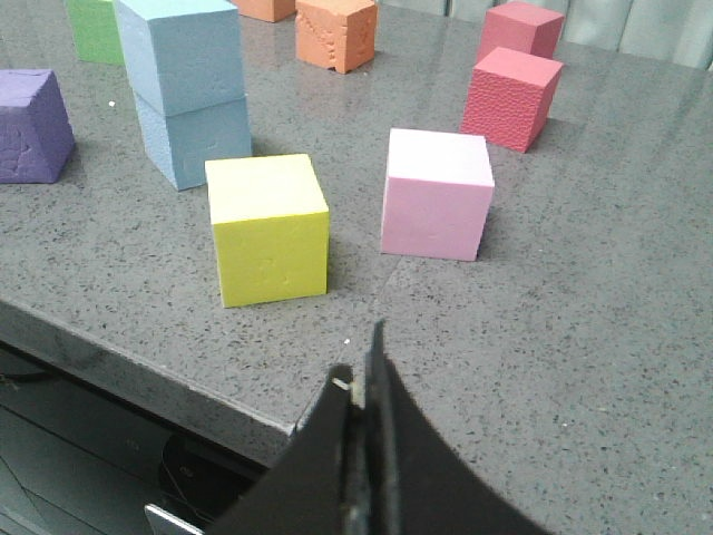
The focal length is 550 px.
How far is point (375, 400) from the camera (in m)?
0.096
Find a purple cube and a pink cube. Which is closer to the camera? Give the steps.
Purple cube: pixel (36, 130), depth: about 37.1 cm
Pink cube: pixel (439, 175), depth: about 32.4 cm
Compare the depths: 32.4 < 37.1
Closer: pink cube
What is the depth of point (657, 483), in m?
0.250
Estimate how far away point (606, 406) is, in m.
0.280
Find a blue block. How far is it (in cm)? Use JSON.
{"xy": [179, 44], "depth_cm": 33.6}
